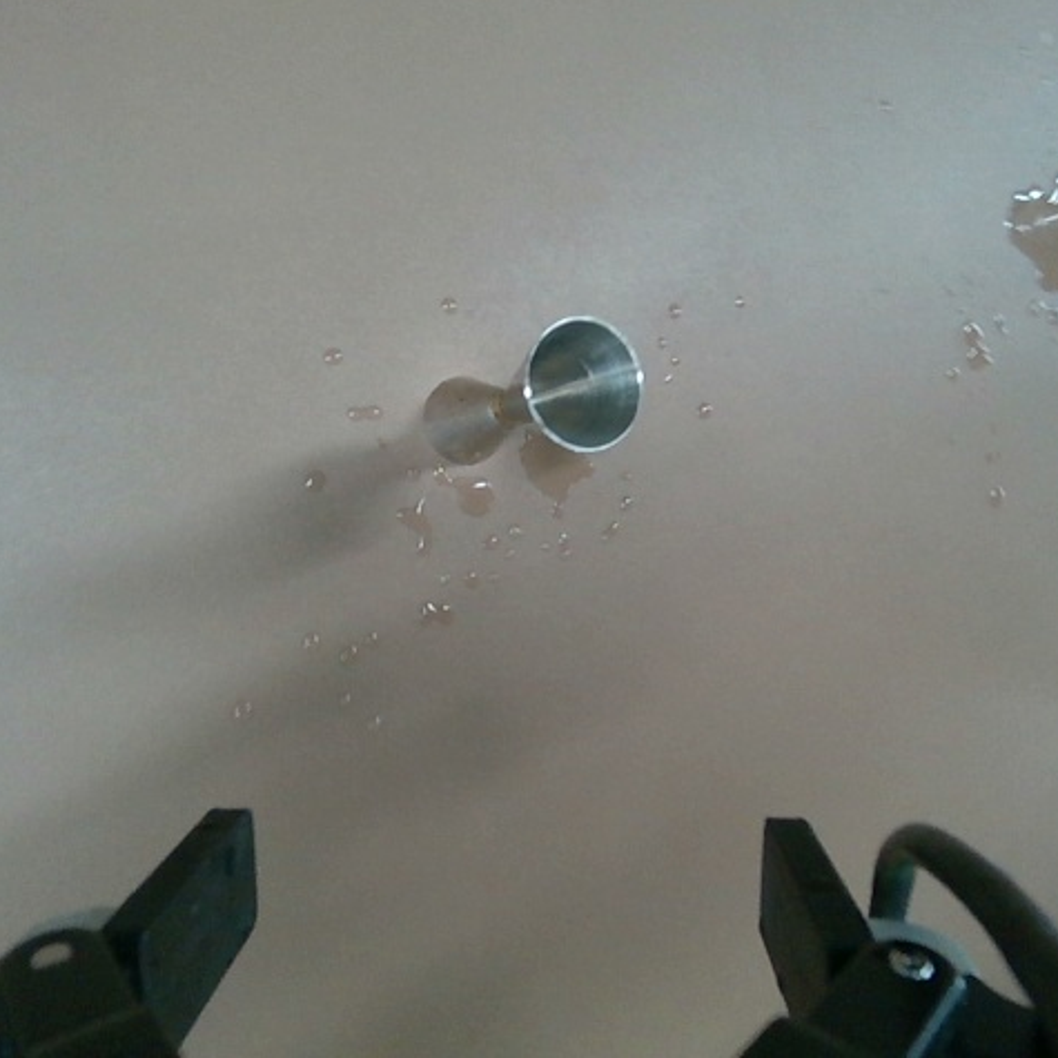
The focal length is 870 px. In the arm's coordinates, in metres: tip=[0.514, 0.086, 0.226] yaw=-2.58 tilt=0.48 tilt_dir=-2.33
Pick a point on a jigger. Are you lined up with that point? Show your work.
Jigger: pixel (573, 388)
Spot straight below the gripper: (294, 693)
Offset right in the picture ≈ 0.085 m
Offset up in the picture ≈ 0.119 m
Picture right, in the arm's axes = (cos(yaw), sin(yaw)) = (cos(-2.58), sin(-2.58)) = (-0.846, -0.533)
Picture up, in the arm's axes = (-sin(yaw), cos(yaw)) = (0.533, -0.846)
Move = offset right · picture right + offset up · picture up = 0.085 · (-0.846, -0.533) + 0.119 · (0.533, -0.846) = (-0.008, -0.146) m
Goal = tip + move = (0.514, 0.086) + (-0.008, -0.146) = (0.506, -0.060) m
Distance to move = √((-0.008)² + (-0.146)²) = 0.146 m
Lined up (within 0.02 m)? 0.146 ≥ 0.02, so no
